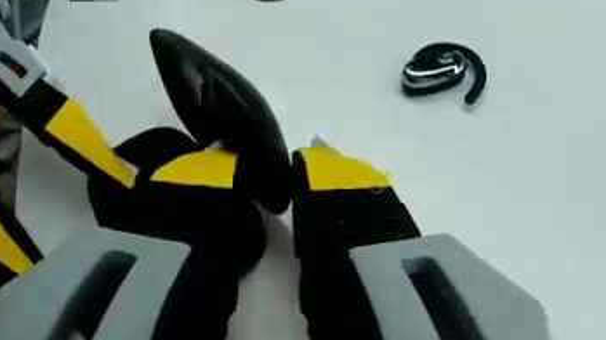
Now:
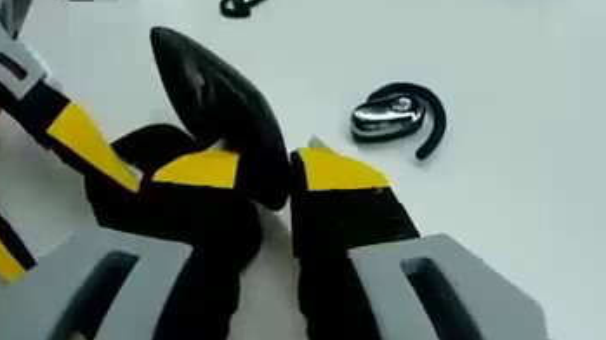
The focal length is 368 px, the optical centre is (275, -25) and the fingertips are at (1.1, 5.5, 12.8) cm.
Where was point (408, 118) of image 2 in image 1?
[451, 71]
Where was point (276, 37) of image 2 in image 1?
[307, 18]
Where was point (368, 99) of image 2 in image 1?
[414, 58]
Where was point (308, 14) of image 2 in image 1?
out of view
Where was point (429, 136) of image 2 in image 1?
[471, 87]
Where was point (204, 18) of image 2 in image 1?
[231, 4]
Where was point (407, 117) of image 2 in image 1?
[449, 69]
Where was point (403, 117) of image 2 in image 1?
[446, 70]
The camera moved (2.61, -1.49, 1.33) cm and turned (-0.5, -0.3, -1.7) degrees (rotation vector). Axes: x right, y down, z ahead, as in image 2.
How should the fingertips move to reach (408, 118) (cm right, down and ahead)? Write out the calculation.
In image 1: (451, 71)
Lens distortion: significant, but it mostly cancels in the depth
With the camera's turn undone = (451, 71) rotated by (0.5, 0.3, 1.7) degrees = (450, 73)
Disparity in y = 73 − 118 = -45 px
Pixels from centre = 73 − (-25) = 98 px
Depth = (focal length × move down − pixels from centre × move ahead) ÷ disparity = (368 × (-1.49) − 98 × 1.33) ÷ (-45) = (-548.32 − 130.34) ÷ (-45) = -678.66 ÷ (-45) = 15.1 cm
Right of the camera ≈ 6.1 cm
Down from the camera ≈ 6.5 cm
From the fingertips = (right, down, depth) − fingertips = (6.1, 6.5, 15.1) − (1.1, 5.5, 12.8) = (5.0, 1.0, 2.3) cm
Between the fingers? no
